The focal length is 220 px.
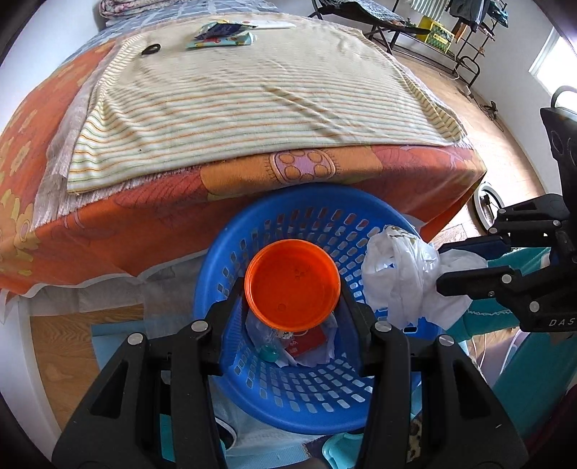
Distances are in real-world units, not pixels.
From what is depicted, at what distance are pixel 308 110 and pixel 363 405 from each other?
11.83 inches

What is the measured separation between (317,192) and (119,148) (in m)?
0.196

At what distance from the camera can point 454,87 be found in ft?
4.533

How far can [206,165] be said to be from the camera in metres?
0.158

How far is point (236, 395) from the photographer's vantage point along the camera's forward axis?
5.35 inches

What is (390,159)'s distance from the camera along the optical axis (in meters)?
0.201

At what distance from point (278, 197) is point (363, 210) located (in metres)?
0.104

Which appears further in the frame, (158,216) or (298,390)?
(298,390)

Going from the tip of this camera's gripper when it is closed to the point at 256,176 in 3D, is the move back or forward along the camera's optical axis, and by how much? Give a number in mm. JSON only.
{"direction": "forward", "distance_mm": 31}

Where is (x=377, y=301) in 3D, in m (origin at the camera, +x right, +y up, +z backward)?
(0.056, -0.048, -0.130)

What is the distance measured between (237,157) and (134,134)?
0.104 m

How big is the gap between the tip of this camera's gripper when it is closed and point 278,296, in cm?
2.0

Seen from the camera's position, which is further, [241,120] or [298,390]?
[298,390]

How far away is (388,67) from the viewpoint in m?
0.314

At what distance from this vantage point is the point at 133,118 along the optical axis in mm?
157

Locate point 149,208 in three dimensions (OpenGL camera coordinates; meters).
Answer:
(-0.108, 0.015, -0.145)

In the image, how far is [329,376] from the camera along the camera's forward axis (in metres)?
0.268

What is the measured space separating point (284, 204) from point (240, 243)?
60 mm

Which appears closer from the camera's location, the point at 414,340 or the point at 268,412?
the point at 414,340

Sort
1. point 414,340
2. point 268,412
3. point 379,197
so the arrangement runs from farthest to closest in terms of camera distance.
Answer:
point 379,197, point 268,412, point 414,340

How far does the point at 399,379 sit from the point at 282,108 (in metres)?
0.218

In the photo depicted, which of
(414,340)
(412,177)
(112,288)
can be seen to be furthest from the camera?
(112,288)

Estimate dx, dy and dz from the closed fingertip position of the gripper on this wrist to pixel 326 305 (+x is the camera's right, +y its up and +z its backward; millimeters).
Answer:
(18, -3, 27)

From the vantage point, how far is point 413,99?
270 mm

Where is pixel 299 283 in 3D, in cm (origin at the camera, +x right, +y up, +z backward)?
(0.5, -2.9, -11.5)

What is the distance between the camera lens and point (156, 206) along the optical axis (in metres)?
0.146

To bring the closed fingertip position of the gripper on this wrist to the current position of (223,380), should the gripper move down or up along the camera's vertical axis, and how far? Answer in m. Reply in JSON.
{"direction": "down", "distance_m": 0.086}
